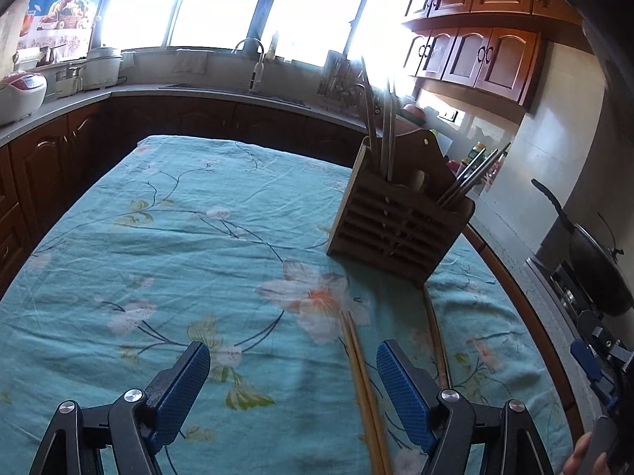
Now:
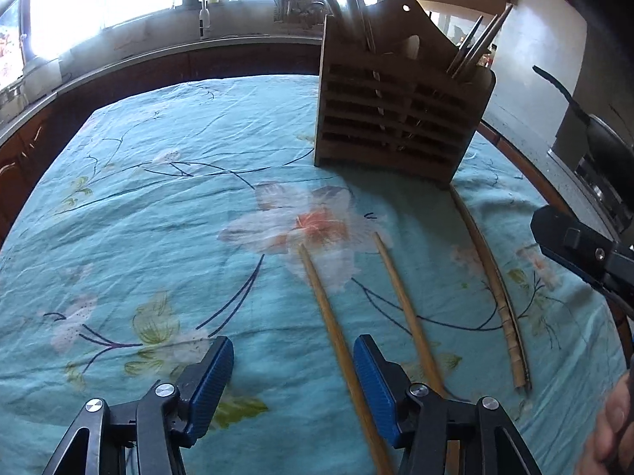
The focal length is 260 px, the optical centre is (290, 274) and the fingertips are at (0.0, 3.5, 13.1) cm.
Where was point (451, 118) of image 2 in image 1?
[433, 237]
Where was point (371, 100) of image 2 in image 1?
[379, 216]
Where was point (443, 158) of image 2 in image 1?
[421, 265]
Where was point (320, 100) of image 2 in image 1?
[343, 207]
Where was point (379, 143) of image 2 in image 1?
[377, 247]
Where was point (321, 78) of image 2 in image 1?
[349, 192]
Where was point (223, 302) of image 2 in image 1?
[254, 333]
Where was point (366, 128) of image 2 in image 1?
[370, 235]
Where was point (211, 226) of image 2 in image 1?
[250, 281]
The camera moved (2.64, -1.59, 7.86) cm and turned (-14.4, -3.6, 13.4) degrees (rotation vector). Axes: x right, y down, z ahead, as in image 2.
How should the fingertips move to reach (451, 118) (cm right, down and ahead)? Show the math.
Match in image 1: (433, 237)
Lens distortion: too large to triangulate
Depth ≈ 16.0 cm
Right of the camera ≈ 13.7 cm
Down from the camera ≈ -13.4 cm
From the fingertips = (right, down, depth) - fingertips = (13.7, -13.4, 16.0) - (0.0, 3.5, 13.1) = (13.7, -16.9, 2.9) cm
If I closed now, would that point be between the fingertips? no
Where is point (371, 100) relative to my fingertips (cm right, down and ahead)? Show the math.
Match in image 1: (379, 216)
Lens distortion: too large to triangulate
Depth ≈ 16.2 cm
Right of the camera ≈ 6.3 cm
Down from the camera ≈ -13.7 cm
From the fingertips = (right, down, depth) - fingertips = (6.3, -13.7, 16.2) - (0.0, 3.5, 13.1) = (6.3, -17.2, 3.1) cm
If I closed now, would that point be between the fingertips? no
